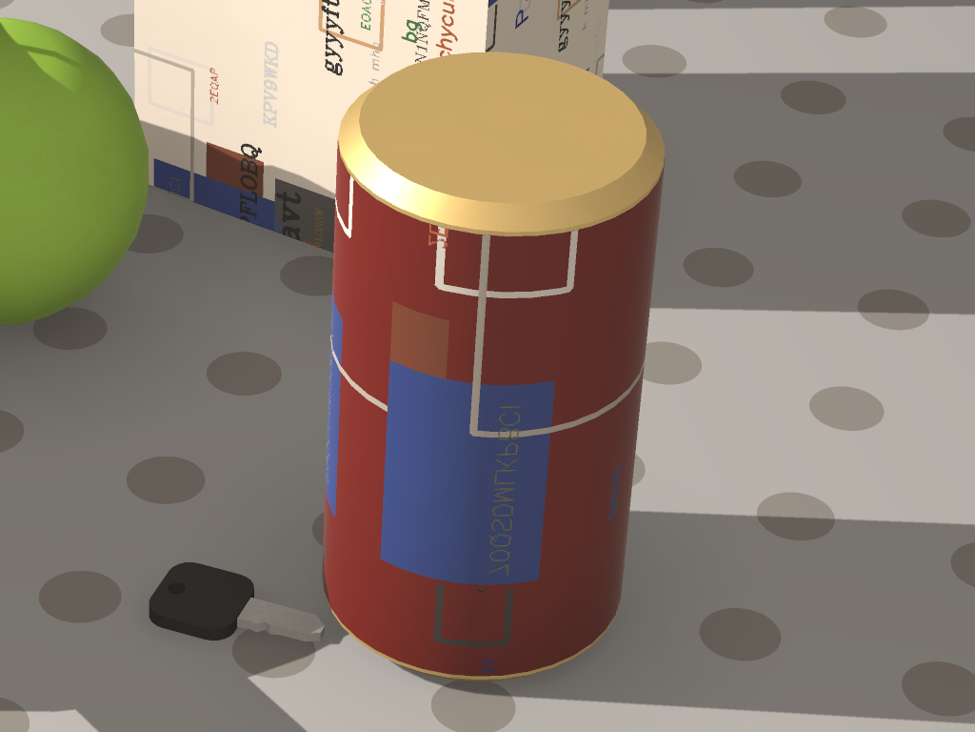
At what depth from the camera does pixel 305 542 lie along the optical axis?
0.775m

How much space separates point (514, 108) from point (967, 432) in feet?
0.591

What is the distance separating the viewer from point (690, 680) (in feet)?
2.439

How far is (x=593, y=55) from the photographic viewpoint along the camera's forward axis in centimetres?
87.4

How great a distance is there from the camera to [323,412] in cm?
81.5

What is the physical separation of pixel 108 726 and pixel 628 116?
16.8 cm

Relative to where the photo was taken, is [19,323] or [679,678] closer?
[679,678]

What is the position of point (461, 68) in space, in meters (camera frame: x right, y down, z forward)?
(-0.005, -0.061, 0.709)

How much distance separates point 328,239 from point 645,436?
0.106 metres

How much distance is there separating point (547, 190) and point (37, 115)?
0.170m

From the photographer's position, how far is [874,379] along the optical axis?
83.9cm

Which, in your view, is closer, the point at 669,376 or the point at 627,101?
the point at 627,101

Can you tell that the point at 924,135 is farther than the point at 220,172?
Yes

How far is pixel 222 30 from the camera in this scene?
2.793ft

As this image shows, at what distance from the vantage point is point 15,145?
792mm

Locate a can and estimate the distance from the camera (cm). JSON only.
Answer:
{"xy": [487, 361], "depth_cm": 68.5}

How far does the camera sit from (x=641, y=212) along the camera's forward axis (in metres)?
0.683

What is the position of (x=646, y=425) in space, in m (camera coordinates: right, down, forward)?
(0.038, 0.014, 0.818)
